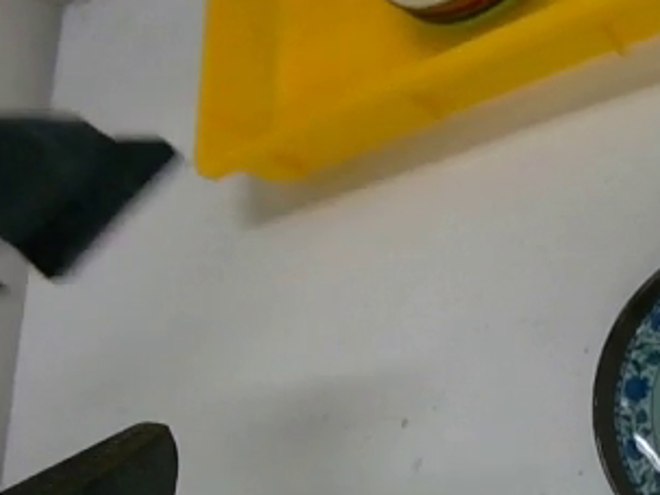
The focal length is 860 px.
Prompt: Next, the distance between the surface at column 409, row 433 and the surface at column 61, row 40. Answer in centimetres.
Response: The segment joining the surface at column 409, row 433 and the surface at column 61, row 40 has a length of 68.9 centimetres.

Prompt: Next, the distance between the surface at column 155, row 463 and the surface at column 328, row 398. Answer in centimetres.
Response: The segment joining the surface at column 155, row 463 and the surface at column 328, row 398 has a length of 41.8 centimetres.

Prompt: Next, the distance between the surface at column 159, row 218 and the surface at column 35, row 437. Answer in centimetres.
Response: The segment joining the surface at column 159, row 218 and the surface at column 35, row 437 has a length of 25.0 centimetres.

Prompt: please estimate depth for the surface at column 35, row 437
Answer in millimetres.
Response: The camera is separated from the surface at column 35, row 437 by 829 millimetres.

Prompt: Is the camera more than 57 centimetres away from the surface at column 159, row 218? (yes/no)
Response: yes

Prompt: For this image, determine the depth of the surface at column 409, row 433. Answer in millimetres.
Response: The camera sees the surface at column 409, row 433 at a depth of 496 millimetres.

